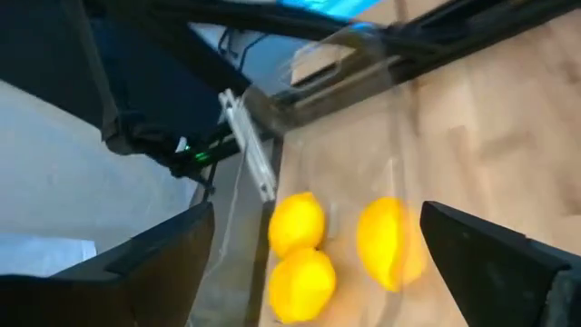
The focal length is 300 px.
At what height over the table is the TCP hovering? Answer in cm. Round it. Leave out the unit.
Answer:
17
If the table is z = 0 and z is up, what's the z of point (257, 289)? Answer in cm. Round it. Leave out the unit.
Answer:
0
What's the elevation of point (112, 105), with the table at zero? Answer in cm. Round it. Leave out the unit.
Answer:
17
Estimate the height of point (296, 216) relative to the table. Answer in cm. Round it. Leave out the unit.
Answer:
4
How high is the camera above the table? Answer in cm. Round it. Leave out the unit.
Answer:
25
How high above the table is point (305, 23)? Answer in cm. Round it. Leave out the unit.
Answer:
12
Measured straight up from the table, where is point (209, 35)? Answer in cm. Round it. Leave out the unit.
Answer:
17
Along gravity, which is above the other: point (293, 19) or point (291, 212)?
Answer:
point (293, 19)
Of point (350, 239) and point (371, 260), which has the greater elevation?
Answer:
point (371, 260)
